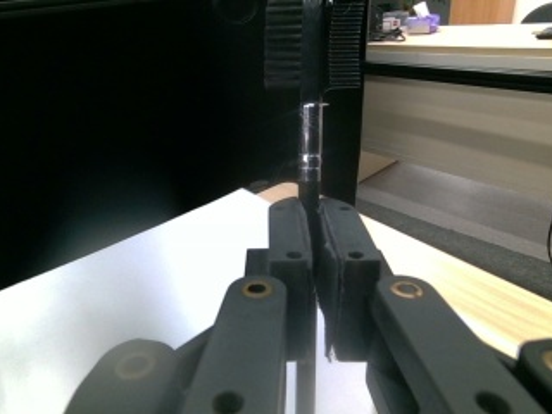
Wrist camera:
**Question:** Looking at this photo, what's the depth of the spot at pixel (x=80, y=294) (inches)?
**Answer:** I'd say 19 in.

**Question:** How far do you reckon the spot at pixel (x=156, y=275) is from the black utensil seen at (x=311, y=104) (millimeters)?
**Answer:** Just about 438 mm.

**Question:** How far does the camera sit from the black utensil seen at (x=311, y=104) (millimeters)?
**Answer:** I'd say 96 mm.

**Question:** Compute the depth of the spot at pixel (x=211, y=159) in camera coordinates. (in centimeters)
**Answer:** The depth is 108 cm.

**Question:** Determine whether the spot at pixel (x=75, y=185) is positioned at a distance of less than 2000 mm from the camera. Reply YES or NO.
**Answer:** YES

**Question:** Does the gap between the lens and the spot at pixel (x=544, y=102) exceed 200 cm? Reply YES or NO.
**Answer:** NO

